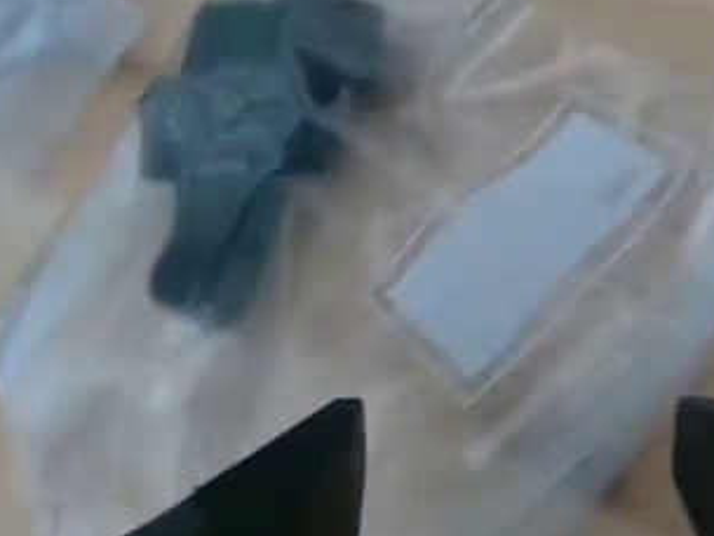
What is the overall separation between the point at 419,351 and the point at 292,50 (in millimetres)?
70

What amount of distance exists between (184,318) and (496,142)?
0.267 feet

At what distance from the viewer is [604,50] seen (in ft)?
0.452

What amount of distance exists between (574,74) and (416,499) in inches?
3.23

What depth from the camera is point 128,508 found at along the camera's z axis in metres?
0.169

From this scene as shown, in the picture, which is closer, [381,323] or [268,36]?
[381,323]

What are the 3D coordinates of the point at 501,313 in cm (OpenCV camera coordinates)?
(2.5, 0.8, 12.8)

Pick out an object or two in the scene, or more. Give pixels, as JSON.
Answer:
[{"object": "clear bag", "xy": [395, 271]}]

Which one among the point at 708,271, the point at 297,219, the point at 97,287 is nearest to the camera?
the point at 708,271

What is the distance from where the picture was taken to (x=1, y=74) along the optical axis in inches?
10.96

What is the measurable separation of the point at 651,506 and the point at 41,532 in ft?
0.476

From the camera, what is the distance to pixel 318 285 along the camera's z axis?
0.512 ft

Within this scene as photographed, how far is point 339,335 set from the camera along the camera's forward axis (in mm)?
148

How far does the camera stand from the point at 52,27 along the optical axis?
0.878 ft

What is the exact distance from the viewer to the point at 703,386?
0.106 meters

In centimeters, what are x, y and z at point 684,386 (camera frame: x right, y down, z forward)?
(4.9, 1.8, 10.7)

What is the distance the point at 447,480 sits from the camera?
12.5cm

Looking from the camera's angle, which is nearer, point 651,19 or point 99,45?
point 651,19
